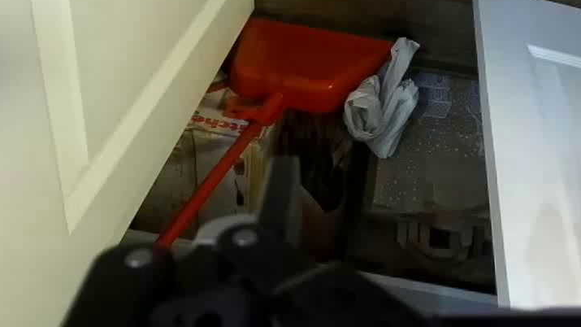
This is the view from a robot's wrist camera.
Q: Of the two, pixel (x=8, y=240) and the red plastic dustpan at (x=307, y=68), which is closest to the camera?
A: Pixel (x=8, y=240)
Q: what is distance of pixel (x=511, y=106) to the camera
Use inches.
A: 33.0 in
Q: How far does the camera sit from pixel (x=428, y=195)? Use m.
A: 1.094 m
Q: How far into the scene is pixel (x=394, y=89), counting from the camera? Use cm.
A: 106.8 cm
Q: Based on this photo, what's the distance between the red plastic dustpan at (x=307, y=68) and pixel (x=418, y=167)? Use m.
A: 0.280 m
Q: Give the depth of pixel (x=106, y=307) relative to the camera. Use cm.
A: 10.0 cm
